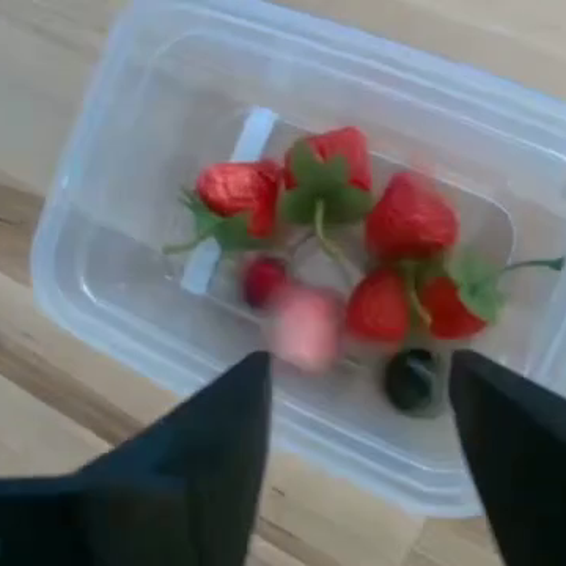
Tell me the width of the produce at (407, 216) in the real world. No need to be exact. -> 3cm
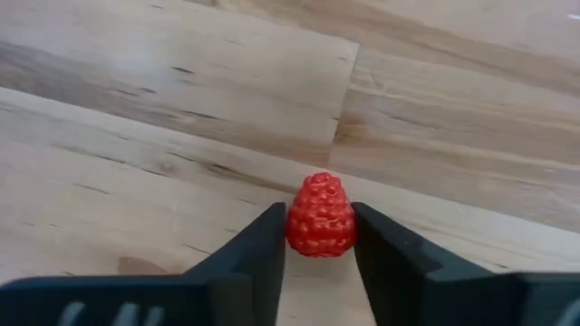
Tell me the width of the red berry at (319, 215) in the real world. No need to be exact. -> 2cm
